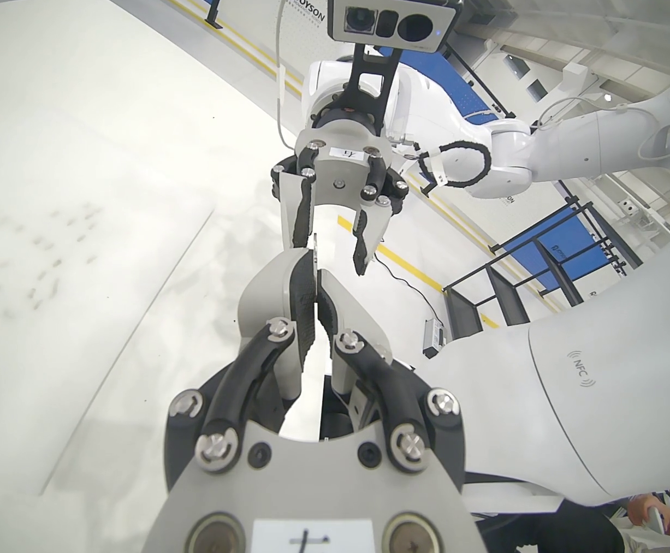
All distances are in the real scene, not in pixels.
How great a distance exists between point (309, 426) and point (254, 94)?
2614 millimetres

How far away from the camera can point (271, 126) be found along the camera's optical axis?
530 mm

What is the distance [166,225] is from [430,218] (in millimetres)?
3302

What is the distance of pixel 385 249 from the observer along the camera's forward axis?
2.197 meters

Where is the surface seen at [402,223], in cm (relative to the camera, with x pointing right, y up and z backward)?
(68.6, 54.3, -267.4)

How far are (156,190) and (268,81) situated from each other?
9.523ft

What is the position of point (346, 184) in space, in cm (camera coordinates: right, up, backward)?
(0.9, 7.1, -20.0)

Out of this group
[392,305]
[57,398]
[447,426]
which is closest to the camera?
[447,426]

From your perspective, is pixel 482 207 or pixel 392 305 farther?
pixel 482 207

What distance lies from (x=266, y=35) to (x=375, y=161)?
126.81 inches

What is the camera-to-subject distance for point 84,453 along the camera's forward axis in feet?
0.487

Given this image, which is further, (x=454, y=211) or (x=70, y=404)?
(x=454, y=211)

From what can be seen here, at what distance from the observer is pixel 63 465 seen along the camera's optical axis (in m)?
0.138

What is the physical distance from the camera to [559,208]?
356.8 cm

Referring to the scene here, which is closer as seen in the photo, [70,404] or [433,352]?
[70,404]

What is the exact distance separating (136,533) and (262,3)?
3381 mm

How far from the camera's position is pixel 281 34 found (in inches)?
92.06

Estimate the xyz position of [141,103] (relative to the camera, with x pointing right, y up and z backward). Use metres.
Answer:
(-0.263, 0.235, -0.322)

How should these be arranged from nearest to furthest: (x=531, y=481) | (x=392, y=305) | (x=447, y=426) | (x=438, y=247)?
(x=447, y=426) < (x=531, y=481) < (x=392, y=305) < (x=438, y=247)

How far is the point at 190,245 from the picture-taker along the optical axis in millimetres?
274

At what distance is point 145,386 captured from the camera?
0.623 ft

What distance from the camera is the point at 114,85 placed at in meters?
0.306

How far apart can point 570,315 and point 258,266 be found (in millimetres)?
386
